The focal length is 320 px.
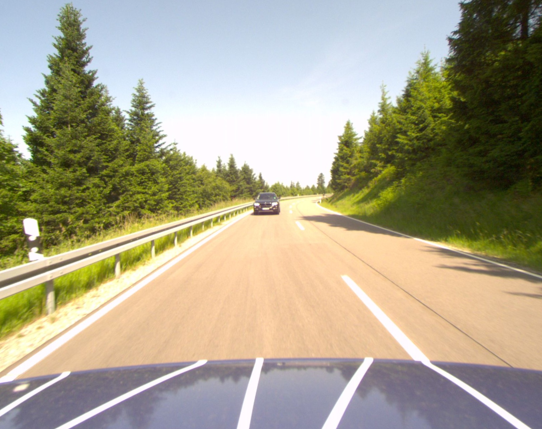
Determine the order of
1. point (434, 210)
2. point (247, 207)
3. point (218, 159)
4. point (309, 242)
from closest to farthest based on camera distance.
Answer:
point (309, 242) → point (434, 210) → point (247, 207) → point (218, 159)

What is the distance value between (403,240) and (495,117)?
5.85 metres

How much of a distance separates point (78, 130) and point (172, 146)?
507 inches

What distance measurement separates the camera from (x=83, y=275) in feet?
16.7

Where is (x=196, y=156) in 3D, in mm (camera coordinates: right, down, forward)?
(-9466, -7297, 39607)

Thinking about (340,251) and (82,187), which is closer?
(340,251)

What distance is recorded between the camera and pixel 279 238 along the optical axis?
12.2 m

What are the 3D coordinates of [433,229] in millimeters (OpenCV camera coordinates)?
(6261, 573, 12803)

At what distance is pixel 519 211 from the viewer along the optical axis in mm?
11094

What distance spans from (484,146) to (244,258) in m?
10.8

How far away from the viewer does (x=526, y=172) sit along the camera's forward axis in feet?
40.2

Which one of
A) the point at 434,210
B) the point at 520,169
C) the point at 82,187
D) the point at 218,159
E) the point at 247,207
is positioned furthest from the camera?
the point at 218,159

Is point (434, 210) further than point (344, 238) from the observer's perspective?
Yes

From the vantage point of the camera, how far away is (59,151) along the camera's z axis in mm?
16140

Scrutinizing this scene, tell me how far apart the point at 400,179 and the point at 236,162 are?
43.9 metres

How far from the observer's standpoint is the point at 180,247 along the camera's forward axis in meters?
10.3

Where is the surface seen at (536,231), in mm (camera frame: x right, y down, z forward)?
(7570, 467, 9562)

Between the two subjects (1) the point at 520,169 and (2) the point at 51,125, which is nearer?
(1) the point at 520,169

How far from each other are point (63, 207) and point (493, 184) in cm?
1944

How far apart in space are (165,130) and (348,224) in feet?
65.4

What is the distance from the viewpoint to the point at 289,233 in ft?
44.1

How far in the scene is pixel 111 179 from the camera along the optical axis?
20.2m

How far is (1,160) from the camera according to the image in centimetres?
1073
